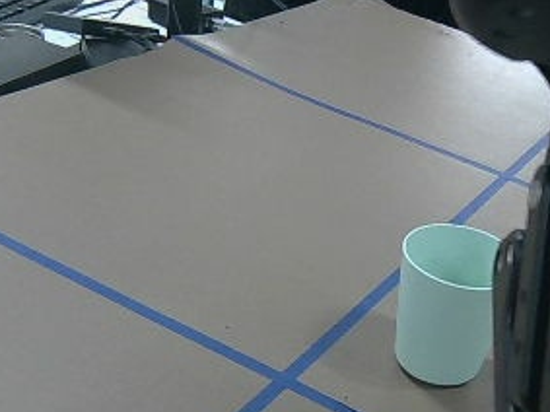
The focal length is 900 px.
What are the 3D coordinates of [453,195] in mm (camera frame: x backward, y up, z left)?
(-806, 10, -161)

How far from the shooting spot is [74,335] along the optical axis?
565 millimetres

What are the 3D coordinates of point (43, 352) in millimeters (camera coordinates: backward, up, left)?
(-547, -86, 133)

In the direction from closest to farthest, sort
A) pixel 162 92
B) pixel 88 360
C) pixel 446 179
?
pixel 88 360 → pixel 446 179 → pixel 162 92

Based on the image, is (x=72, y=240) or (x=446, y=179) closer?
(x=72, y=240)

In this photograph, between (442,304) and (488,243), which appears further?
(488,243)

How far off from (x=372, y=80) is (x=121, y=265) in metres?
0.479

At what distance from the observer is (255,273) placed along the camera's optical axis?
650mm

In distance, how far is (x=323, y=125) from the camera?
0.899 meters

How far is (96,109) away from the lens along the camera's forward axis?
0.849m

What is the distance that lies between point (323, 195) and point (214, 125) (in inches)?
5.76

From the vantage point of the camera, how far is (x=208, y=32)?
1184 mm

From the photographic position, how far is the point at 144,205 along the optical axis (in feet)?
2.338

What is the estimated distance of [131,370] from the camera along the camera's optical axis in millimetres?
542

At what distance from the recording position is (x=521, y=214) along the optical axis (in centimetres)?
79.3

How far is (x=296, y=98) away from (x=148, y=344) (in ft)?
1.448

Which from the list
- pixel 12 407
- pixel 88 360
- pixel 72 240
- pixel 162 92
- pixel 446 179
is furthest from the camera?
pixel 162 92

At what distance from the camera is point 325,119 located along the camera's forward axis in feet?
2.982

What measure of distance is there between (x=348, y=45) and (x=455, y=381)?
0.641 meters

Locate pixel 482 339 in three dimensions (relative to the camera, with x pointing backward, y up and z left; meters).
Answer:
(-0.537, -0.081, -0.126)

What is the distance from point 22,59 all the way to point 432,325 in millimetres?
663

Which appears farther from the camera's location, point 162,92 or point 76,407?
point 162,92

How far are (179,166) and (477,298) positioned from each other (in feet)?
1.102
